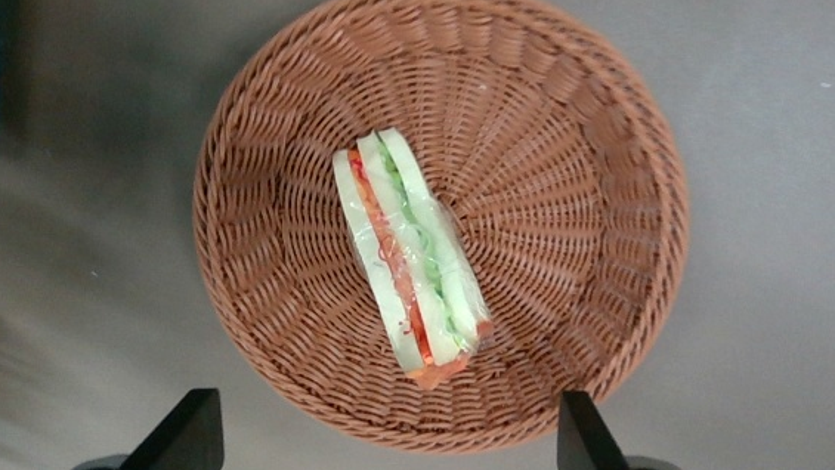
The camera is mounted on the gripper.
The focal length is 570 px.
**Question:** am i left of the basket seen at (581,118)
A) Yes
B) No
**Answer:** A

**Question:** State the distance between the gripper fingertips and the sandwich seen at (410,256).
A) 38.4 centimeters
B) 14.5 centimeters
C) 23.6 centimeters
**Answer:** B

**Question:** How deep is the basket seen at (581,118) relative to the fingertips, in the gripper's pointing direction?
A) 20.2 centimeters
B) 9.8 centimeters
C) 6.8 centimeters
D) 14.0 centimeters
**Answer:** A

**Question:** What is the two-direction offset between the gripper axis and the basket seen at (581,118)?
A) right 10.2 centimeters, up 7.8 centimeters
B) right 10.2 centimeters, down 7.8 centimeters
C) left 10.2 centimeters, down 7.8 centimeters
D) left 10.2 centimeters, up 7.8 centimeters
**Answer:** A

